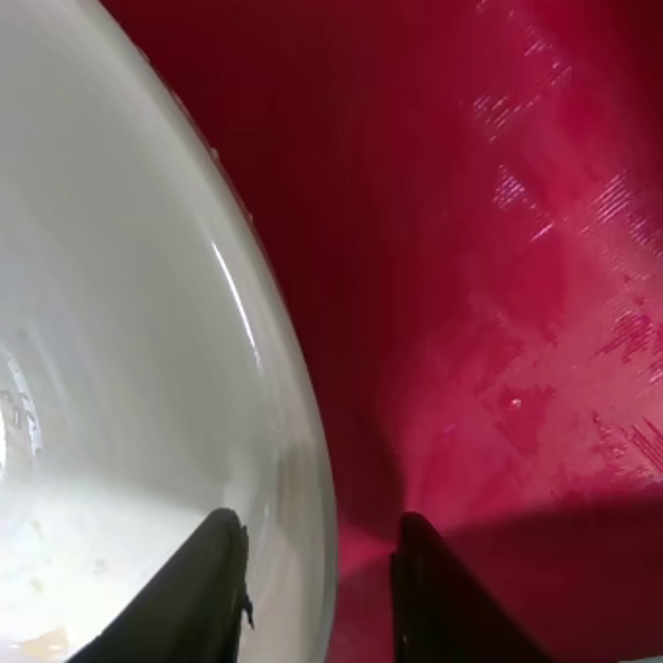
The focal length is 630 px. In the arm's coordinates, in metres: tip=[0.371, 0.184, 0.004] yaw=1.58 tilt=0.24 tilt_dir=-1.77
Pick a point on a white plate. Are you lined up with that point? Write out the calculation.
White plate: at (0, 372)
Spot straight below the gripper: (320, 518)
Error right in the image ≈ -0.052 m
Error up in the image ≈ 0.021 m
Image right, in the arm's axes = (cos(yaw), sin(yaw)) = (cos(1.58), sin(1.58)) = (-0.009, 1.000)
Image up, in the arm's axes = (-sin(yaw), cos(yaw)) = (-1.000, -0.009)
Move = error right * image right + error up * image up = -0.052 * (-0.009, 1.000) + 0.021 * (-1.000, -0.009) = (-0.021, -0.052) m
New position = tip + move = (0.371, 0.184) + (-0.021, -0.052) = (0.350, 0.132) m
Length of the move = sqrt((-0.021)^2 + (-0.052)^2) = 0.056 m
Lined up (within 0.02 m)? 0.056 >= 0.02, so no
